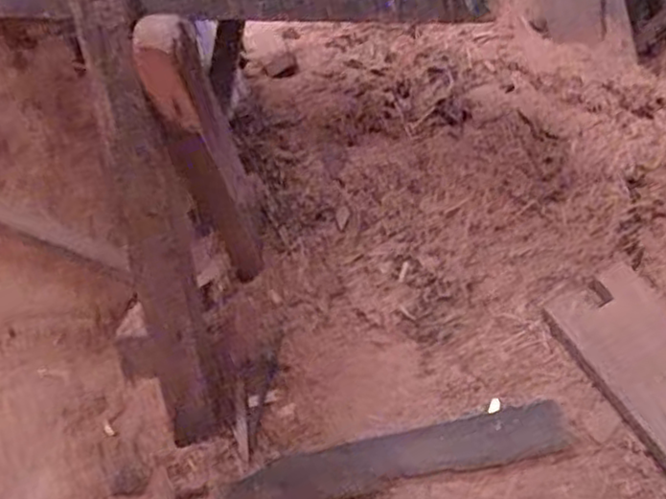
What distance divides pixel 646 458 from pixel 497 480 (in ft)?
0.658

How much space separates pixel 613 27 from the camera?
1246mm

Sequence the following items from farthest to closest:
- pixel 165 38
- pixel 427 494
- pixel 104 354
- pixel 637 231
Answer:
pixel 104 354 → pixel 637 231 → pixel 427 494 → pixel 165 38

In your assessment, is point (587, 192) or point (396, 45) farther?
point (396, 45)

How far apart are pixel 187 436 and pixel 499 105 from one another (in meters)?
0.677

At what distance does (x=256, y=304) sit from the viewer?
3.657 ft

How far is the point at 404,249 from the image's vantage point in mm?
1093

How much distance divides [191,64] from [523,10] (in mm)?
653

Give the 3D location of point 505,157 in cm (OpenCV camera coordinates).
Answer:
(26.2, -13.9, 107.1)

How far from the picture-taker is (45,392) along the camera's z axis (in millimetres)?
1258

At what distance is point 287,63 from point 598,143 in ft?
1.714

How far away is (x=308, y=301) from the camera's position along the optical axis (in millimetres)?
1112

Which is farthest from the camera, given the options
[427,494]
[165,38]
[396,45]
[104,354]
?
[104,354]

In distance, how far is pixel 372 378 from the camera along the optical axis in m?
1.070

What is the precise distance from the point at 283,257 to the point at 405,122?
29.1 centimetres

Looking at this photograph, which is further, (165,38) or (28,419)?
(28,419)

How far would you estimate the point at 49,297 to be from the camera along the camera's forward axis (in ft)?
4.507

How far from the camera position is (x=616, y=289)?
3.339 ft

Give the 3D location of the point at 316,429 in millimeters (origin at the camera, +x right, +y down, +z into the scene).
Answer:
(-22, 262, 1052)

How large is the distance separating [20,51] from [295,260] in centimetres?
50.0

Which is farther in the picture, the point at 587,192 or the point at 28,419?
the point at 28,419

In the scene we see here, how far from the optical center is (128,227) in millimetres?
990

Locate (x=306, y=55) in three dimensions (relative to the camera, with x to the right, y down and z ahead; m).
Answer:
(-0.042, -0.324, 1.216)
